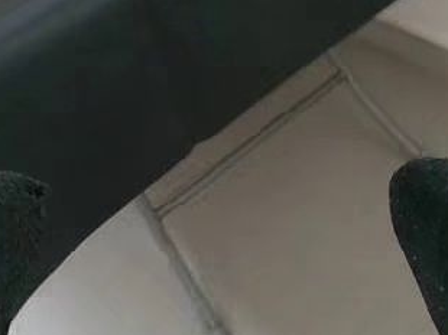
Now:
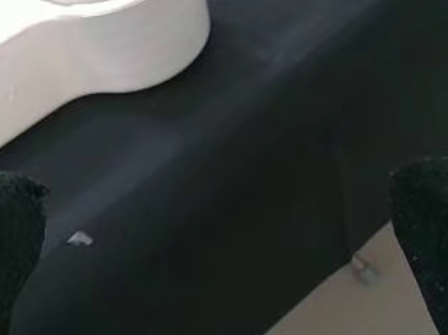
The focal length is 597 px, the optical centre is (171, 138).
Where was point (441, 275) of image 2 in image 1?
on the gripper
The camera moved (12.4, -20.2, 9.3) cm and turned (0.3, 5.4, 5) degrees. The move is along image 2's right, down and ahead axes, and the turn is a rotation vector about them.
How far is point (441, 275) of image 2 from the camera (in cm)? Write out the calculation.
In image 1: it moves with the camera, so can't triangulate
Depth ≈ 8.6 cm
